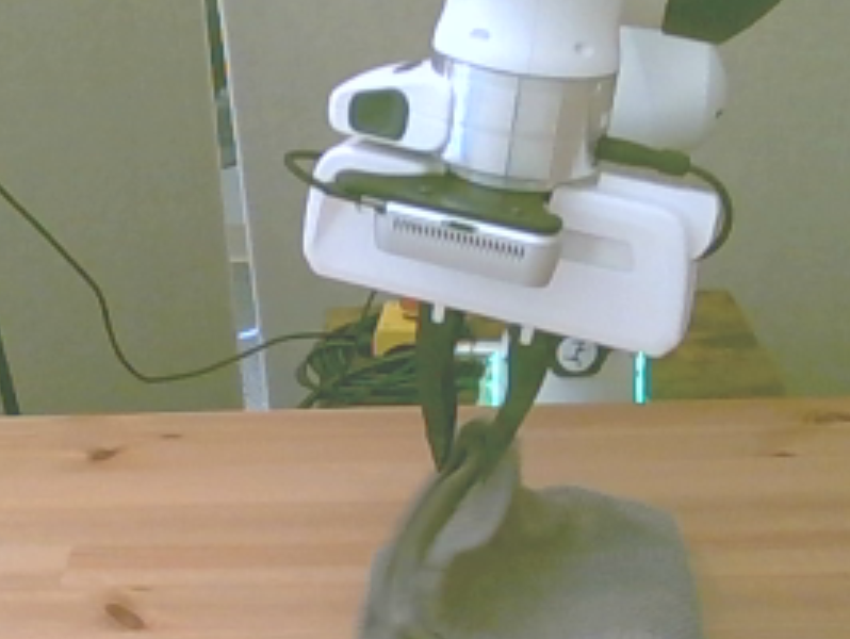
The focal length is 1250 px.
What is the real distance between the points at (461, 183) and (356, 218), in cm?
6.6
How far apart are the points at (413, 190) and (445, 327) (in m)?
0.074
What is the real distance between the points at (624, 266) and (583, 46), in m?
0.103
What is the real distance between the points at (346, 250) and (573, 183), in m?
0.125
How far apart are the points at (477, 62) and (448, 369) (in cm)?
16.4
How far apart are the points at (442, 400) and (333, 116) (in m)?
0.159
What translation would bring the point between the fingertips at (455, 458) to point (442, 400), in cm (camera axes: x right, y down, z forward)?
-0.8, -3.0, -2.6
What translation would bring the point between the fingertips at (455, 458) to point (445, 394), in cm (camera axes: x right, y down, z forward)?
-0.7, -3.3, -2.8
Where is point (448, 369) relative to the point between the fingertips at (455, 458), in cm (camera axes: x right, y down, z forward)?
-0.5, -4.6, -3.6
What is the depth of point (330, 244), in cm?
64.7
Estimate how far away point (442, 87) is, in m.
0.567
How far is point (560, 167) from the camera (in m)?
0.574
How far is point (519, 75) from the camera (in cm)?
54.7
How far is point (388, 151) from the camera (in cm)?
60.2
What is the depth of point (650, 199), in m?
0.576
